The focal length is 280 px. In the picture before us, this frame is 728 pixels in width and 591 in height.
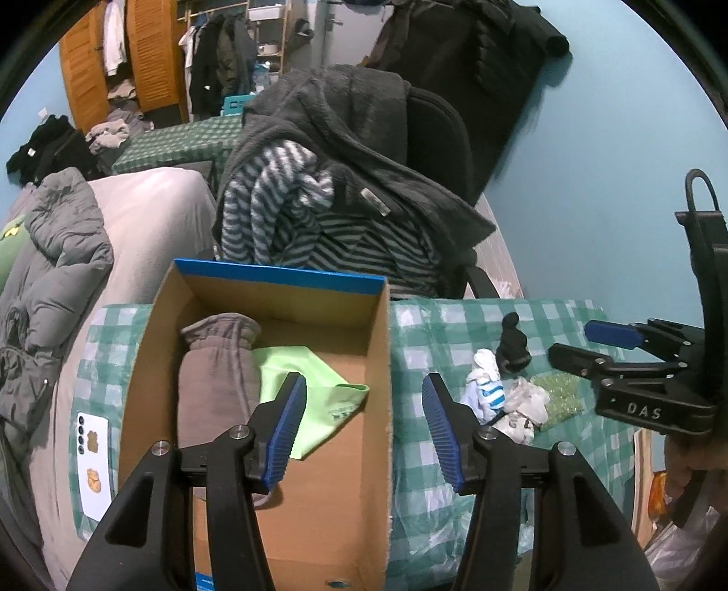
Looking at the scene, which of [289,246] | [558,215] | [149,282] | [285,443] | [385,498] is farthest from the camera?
[149,282]

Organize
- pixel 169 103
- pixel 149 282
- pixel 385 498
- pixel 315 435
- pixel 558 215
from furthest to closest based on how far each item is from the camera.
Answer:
pixel 169 103
pixel 149 282
pixel 558 215
pixel 315 435
pixel 385 498

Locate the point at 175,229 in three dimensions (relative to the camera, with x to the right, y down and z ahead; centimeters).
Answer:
(-65.1, -26.7, 78.8)

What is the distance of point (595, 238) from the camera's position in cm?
49.2

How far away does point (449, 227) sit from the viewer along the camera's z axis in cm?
47.3

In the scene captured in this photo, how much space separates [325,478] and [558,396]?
34.5 centimetres

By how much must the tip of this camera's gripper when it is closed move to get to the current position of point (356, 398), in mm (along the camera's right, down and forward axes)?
(-6, 62, 154)

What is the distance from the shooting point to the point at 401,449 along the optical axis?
28.7 centimetres

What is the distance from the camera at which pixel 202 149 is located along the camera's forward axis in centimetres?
107.9

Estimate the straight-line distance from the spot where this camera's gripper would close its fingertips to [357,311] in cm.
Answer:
17.8

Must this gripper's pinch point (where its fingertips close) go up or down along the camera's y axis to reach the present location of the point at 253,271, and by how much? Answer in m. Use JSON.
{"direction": "up", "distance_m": 0.068}

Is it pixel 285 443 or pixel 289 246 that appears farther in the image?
pixel 289 246

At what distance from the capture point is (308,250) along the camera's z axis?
0.519m

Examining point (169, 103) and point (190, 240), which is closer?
point (190, 240)

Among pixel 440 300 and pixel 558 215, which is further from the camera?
pixel 558 215

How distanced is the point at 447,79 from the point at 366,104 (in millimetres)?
510

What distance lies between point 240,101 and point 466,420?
2.030 m

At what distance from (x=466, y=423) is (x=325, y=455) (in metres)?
0.238

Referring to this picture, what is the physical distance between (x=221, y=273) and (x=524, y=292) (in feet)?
2.828

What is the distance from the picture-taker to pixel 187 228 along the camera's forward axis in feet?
2.823

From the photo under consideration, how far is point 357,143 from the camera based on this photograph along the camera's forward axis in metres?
0.392

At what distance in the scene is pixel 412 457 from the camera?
0.284m

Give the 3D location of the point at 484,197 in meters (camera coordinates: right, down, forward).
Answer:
(0.513, -0.460, 1.036)

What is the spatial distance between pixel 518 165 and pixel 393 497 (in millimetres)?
1024

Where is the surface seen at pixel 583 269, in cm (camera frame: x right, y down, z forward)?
(55.8, -9.3, 54.2)

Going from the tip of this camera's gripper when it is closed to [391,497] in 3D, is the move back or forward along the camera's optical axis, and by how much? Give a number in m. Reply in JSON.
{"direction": "forward", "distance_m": 0.034}

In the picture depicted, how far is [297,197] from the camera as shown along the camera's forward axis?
399 mm
